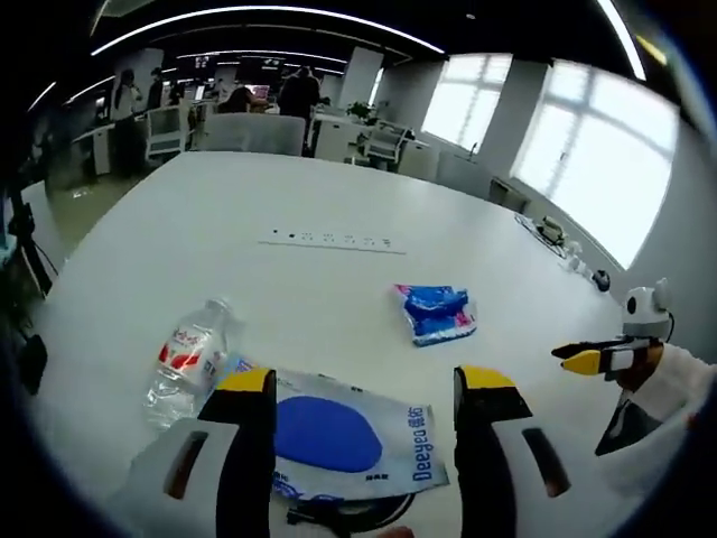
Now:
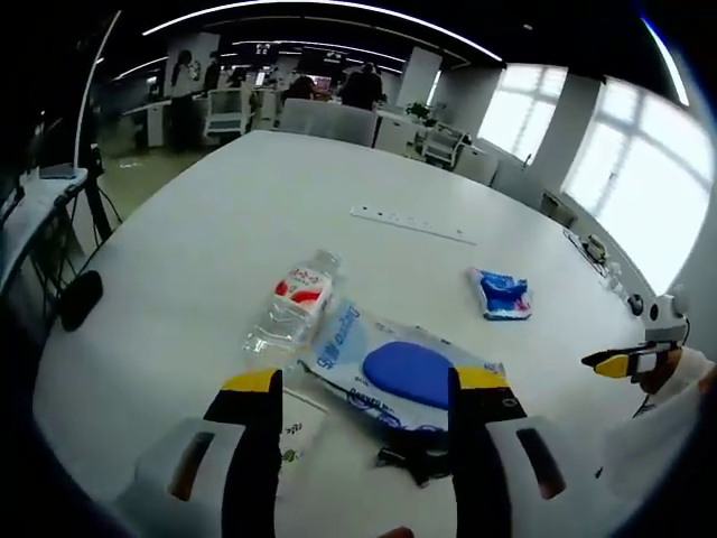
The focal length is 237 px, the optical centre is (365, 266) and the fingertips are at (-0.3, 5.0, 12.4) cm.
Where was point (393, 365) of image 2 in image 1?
[292, 427]
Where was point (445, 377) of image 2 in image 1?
[352, 433]
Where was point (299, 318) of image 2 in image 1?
[182, 386]
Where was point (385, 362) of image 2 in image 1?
[284, 424]
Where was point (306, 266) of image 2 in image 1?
[194, 320]
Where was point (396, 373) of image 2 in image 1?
[294, 436]
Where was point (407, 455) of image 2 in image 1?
[315, 516]
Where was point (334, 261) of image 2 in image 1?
[222, 310]
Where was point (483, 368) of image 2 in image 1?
[406, 414]
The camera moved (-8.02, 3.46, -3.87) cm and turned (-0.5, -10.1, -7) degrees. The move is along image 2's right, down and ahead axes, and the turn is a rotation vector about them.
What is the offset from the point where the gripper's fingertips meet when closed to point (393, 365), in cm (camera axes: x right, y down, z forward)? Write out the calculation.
In image 1: (292, 427)
Lens distortion: too large to triangulate
Depth by eye ≈ 21.1 cm
Right of the camera ≈ 2.7 cm
Down from the camera ≈ 9.5 cm
Offset = (right, down, depth) − fingertips = (2.7, 9.5, 21.1) − (-0.3, 5.0, 12.4) = (3.0, 4.5, 8.7) cm
Is that point where the fingertips would close? no
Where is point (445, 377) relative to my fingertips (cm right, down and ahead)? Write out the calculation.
In image 1: (352, 433)
Lens distortion: too large to triangulate
Depth by eye ≈ 21.4 cm
Right of the camera ≈ 8.2 cm
Down from the camera ≈ 11.3 cm
Offset = (right, down, depth) − fingertips = (8.2, 11.3, 21.4) − (-0.3, 5.0, 12.4) = (8.5, 6.3, 9.0) cm
Is that point where the fingertips would close? no
